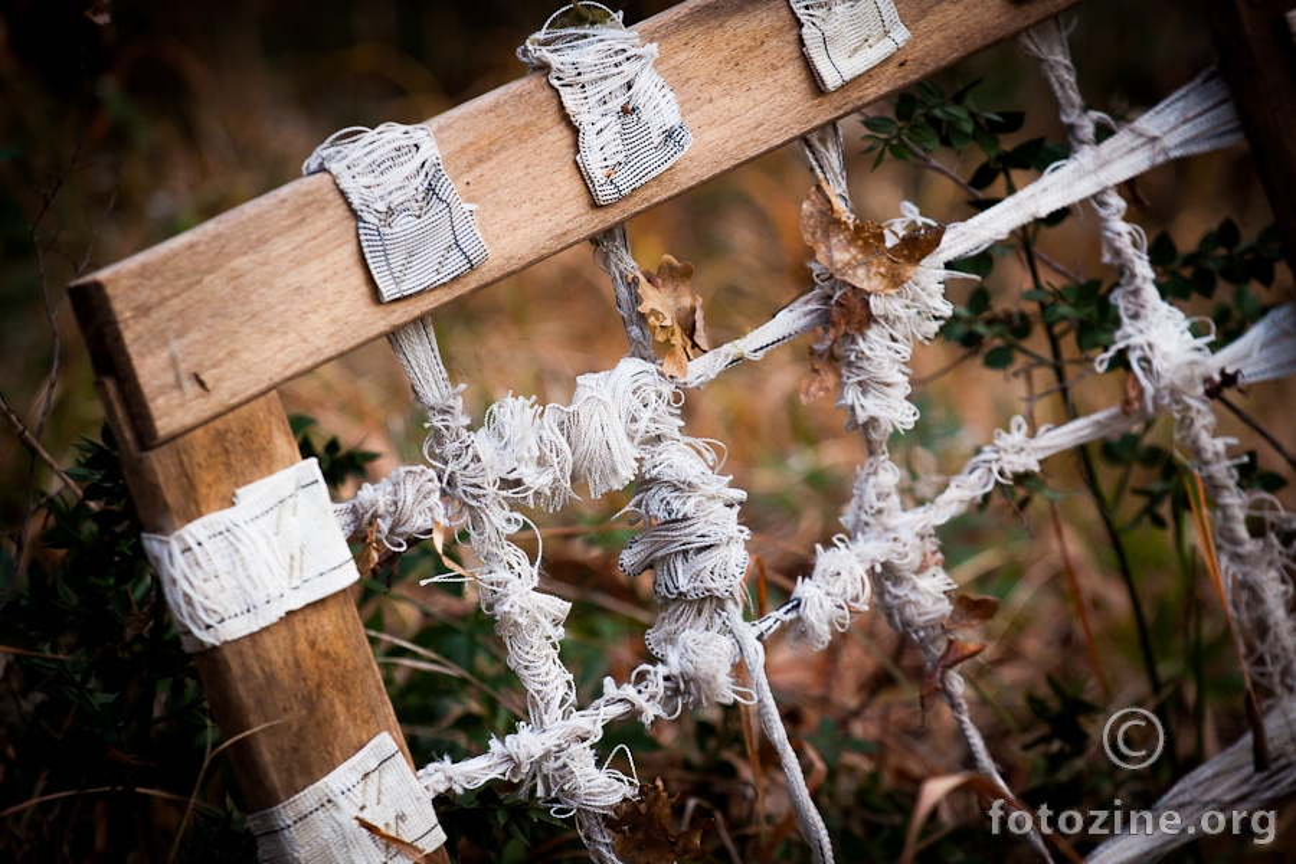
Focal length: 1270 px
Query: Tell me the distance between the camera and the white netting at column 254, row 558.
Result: around 39.6 cm
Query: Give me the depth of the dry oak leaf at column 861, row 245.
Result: around 45.8 cm
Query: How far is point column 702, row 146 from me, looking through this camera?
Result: around 44.1 cm
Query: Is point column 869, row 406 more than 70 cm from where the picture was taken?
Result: no
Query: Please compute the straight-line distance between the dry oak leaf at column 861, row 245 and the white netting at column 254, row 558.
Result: around 23.5 cm
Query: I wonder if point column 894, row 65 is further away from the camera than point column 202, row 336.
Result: yes
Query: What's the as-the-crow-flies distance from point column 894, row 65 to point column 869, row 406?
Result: around 12.5 cm
